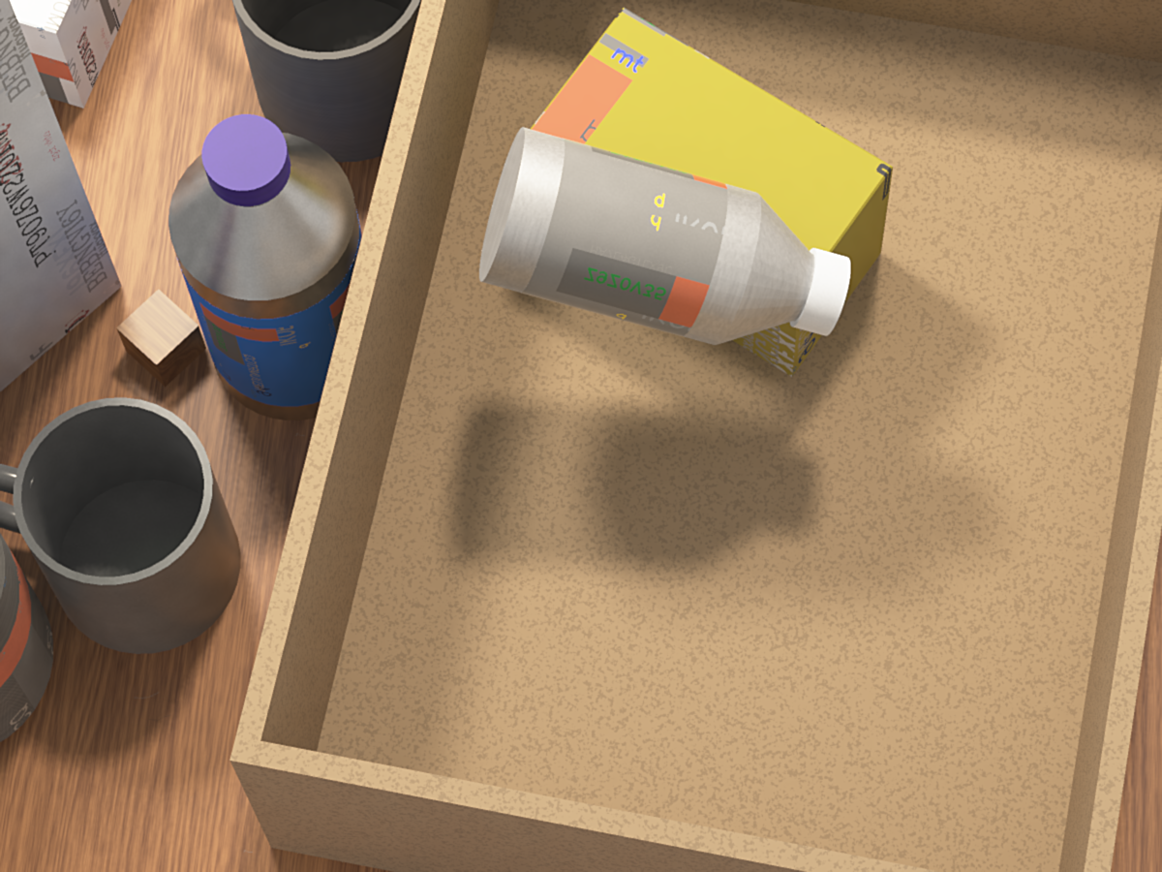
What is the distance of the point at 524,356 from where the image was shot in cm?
128.0

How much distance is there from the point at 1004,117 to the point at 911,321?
9.9 cm

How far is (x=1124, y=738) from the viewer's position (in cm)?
109.4

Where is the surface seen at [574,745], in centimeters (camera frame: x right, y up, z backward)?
(-0.2, -11.7, -122.0)

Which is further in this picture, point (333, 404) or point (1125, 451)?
point (1125, 451)

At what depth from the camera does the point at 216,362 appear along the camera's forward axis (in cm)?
125.7

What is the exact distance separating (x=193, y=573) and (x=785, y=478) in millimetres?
236

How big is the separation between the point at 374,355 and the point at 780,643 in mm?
193

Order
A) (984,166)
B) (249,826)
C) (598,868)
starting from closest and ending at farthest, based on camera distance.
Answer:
(598,868) < (249,826) < (984,166)

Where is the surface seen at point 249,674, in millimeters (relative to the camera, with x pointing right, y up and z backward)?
(-128, -92, -1237)

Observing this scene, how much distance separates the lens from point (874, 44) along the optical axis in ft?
4.353

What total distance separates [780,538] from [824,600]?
3.0cm

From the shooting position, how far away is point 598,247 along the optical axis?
1145 millimetres

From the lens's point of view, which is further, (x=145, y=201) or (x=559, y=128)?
(x=145, y=201)

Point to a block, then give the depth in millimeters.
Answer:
(162, 337), 1265 millimeters

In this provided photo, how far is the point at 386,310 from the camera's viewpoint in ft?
3.940

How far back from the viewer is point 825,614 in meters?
1.236

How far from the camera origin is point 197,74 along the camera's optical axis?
133.4 centimetres
